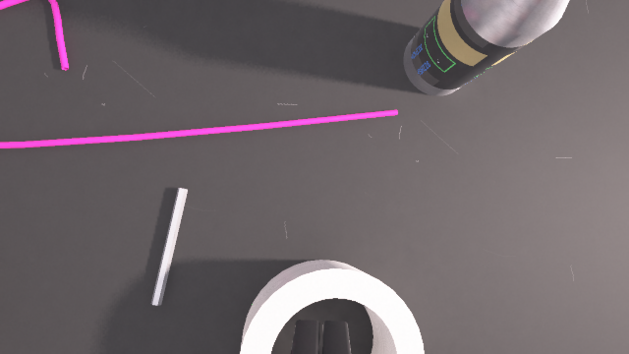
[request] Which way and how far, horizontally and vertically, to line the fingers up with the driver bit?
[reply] 103 millimetres to the left, 5 millimetres up
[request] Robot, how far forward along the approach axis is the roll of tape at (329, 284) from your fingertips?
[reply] roughly 82 millimetres
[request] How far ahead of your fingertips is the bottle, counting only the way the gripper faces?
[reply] roughly 96 millimetres
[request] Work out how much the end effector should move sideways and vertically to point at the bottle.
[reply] 87 millimetres to the right, 134 millimetres up
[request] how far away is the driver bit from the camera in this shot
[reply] roughly 246 millimetres
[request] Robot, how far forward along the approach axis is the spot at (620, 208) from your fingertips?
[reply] roughly 182 millimetres
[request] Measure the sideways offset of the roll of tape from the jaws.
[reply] 4 millimetres to the right
